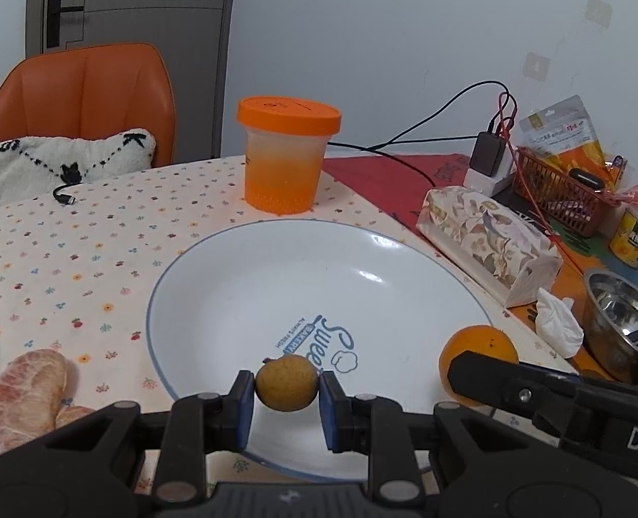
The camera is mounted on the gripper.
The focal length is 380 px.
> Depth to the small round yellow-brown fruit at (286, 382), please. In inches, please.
5.5
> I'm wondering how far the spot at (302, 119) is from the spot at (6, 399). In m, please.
0.314
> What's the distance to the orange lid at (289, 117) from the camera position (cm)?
32.8
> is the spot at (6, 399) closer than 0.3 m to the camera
Yes.
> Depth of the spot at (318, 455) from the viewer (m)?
0.162
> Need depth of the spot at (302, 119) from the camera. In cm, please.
33.2
